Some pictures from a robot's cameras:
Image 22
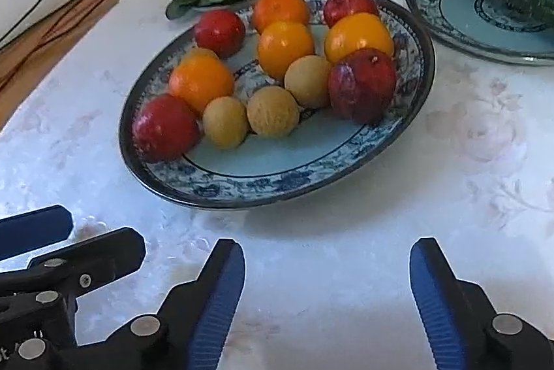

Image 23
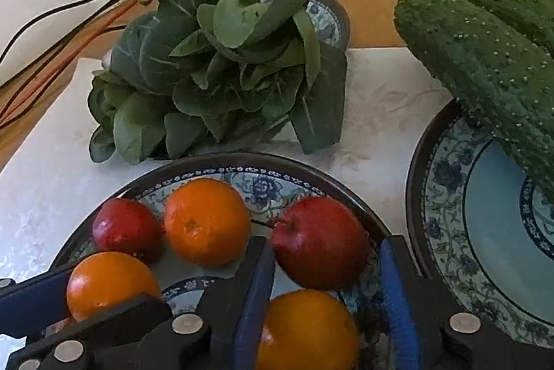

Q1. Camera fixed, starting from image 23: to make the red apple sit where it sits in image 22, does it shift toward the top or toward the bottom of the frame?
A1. Toward the top

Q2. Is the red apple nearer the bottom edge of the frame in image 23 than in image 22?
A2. Yes

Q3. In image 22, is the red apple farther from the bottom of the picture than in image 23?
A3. Yes

